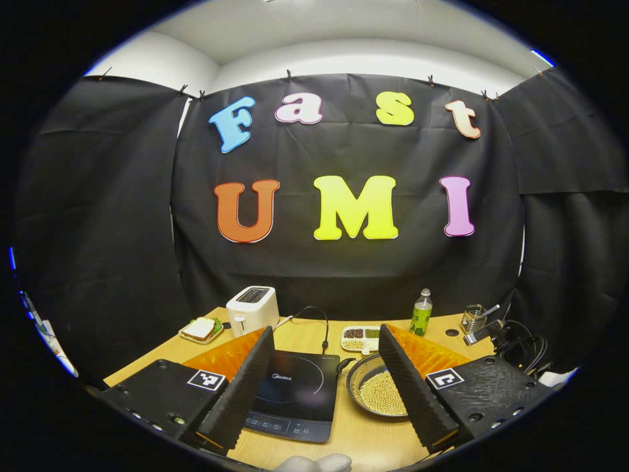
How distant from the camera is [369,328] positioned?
25.69 inches

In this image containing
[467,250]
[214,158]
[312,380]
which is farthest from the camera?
[214,158]

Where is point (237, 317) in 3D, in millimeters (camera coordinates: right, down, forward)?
(-239, 279, 564)

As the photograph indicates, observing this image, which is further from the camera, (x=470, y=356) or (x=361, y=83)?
(x=361, y=83)

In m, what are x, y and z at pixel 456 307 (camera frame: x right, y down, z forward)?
(0.638, 0.369, 0.740)

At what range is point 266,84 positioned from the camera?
2.789 ft

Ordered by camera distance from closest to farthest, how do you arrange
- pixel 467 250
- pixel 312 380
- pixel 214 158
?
1. pixel 312 380
2. pixel 467 250
3. pixel 214 158

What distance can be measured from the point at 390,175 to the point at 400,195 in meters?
0.106

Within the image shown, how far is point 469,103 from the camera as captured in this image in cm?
67.2

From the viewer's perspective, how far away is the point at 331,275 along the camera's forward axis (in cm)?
82.7

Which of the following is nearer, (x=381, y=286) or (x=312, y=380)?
(x=312, y=380)

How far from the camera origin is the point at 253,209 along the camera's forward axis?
85.7 centimetres

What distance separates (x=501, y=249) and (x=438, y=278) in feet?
1.214

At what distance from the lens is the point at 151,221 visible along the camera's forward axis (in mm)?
724

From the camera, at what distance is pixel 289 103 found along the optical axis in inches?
33.10

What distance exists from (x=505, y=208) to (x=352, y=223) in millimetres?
754

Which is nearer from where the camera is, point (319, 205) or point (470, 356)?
point (470, 356)

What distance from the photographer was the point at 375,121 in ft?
2.632

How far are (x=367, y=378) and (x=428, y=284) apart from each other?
0.563 metres

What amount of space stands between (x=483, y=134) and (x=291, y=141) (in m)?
0.972

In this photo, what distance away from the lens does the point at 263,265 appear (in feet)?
2.810

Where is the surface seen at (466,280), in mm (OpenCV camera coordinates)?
(669, 227, 732)

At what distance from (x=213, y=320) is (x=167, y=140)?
97.2cm
